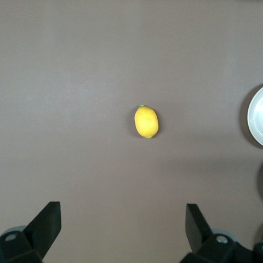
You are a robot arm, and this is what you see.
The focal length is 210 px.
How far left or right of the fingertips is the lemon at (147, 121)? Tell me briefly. My estimate is 36 mm to the right.
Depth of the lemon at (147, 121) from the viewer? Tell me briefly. 560 mm or so.
